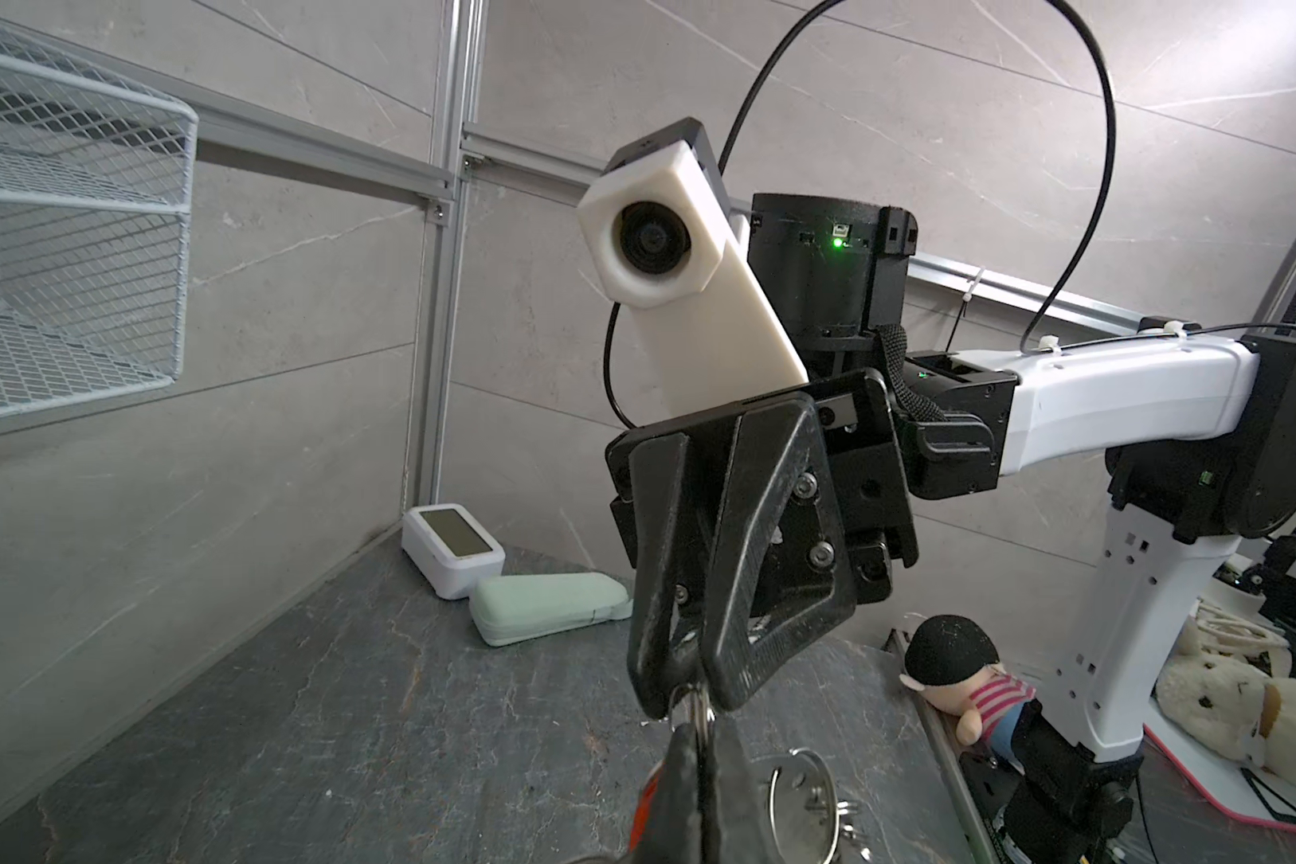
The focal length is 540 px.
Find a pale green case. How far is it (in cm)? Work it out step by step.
Position in the image: (529, 605)
Edges: (472, 616), (621, 584)
Size in the image = √((621 - 472)² + (616 - 584)²) = 152 px
Real size ≈ 17.3 cm
Distance from the camera = focal length × real size / size in the image = 540 × 17.3 / 152 = 61.5 cm
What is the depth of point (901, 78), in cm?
61.1
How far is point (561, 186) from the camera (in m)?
0.666
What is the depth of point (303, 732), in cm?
43.3
